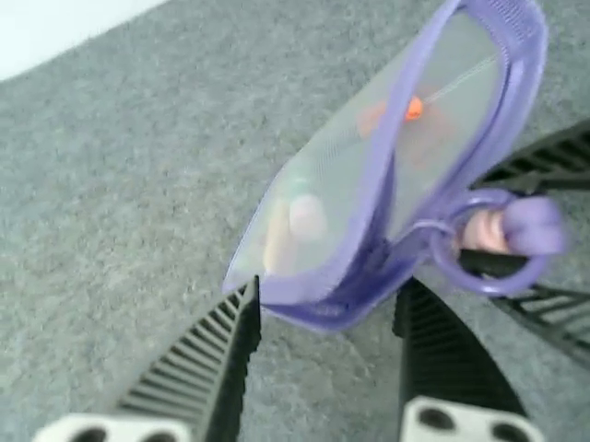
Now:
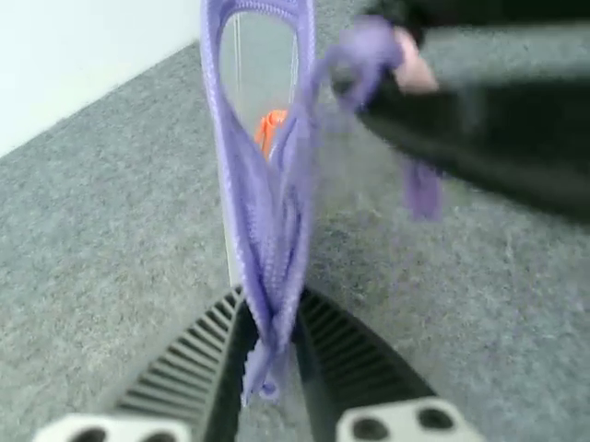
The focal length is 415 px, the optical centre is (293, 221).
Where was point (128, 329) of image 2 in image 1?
[148, 253]
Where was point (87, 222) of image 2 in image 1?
[112, 146]
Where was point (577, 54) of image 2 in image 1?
out of view
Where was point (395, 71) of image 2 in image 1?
moved
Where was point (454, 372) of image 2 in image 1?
hidden
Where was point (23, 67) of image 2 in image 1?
out of view
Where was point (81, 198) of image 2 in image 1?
[107, 122]
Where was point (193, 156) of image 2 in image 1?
[220, 91]
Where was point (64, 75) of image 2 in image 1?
out of view
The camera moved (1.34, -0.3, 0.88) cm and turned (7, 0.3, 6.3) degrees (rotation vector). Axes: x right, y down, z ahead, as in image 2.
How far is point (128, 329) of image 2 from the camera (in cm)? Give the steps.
Same point in image 1: (148, 253)
Lens distortion: small
Without the rotation = (148, 253) rotated by (-7, -0.3, -6.3) degrees = (150, 321)
Shift in x = 150 − 128 = 22 px
Pixels from centre = 150 − 293 = -143 px
Depth = (focal length × move right − pixels from centre × move ahead) / shift = (415 × 1.34 − (-143) × 0.88) / 22 = (556.1 − (-125.84)) / 22 = 681.94 / 22 = 31.0 cm
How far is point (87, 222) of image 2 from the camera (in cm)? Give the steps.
Same point in image 1: (112, 146)
Lens distortion: small
Without the rotation = (112, 146) rotated by (-7, -0.3, -6.3) degrees = (107, 217)
Shift in x = 107 − 87 = 20 px
Pixels from centre = 107 − 293 = -186 px
Depth = (focal length × move right − pixels from centre × move ahead) / shift = (415 × 1.34 − (-186) × 0.88) / 20 = (556.1 − (-163.68)) / 20 = 719.78 / 20 = 36.0 cm
